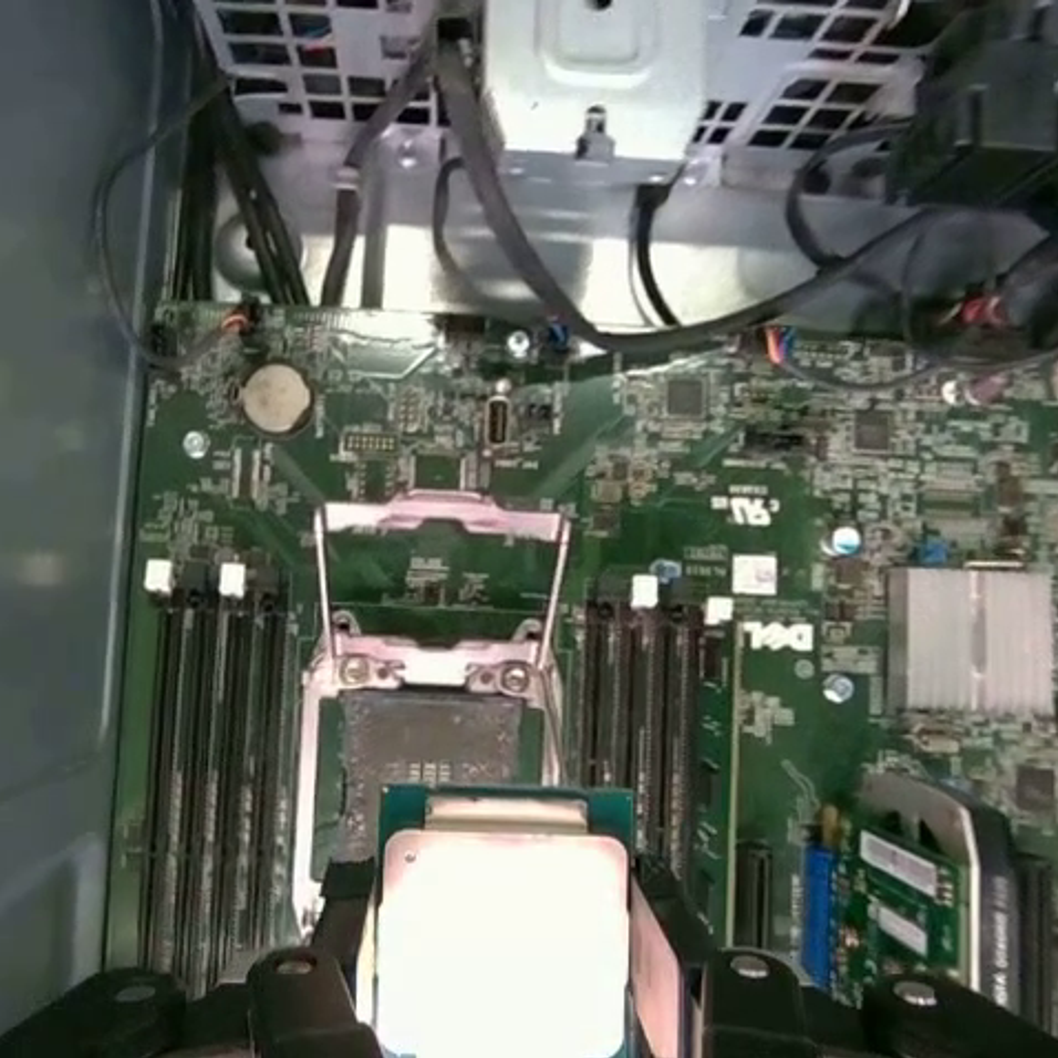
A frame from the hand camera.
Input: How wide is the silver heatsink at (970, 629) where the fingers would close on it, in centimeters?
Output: ~4.7 cm
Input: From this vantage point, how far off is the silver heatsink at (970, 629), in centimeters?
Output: ~25.2 cm
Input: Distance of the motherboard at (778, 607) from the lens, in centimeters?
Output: ~26.2 cm
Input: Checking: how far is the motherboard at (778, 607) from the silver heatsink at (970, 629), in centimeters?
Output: ~5.4 cm
